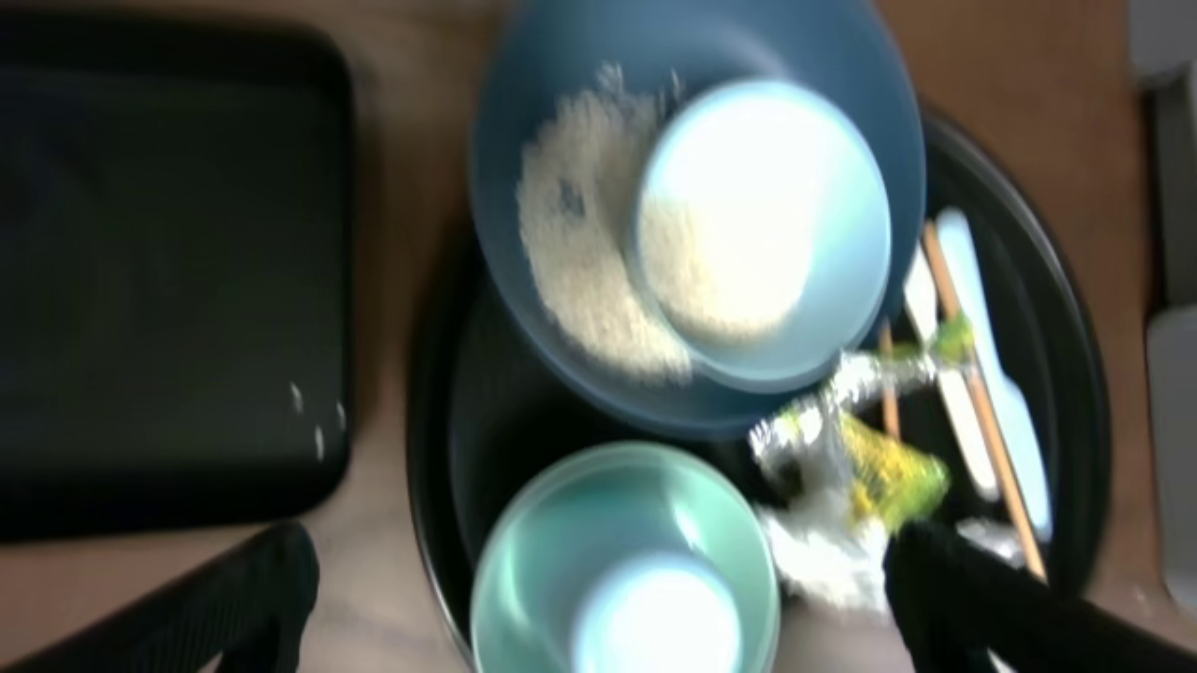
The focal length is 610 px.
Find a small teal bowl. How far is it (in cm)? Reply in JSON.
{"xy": [625, 550], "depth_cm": 20.4}
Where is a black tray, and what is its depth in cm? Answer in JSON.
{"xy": [496, 419], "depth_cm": 26.8}
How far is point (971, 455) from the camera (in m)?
0.317
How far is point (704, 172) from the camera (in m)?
0.270
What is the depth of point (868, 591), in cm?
23.8
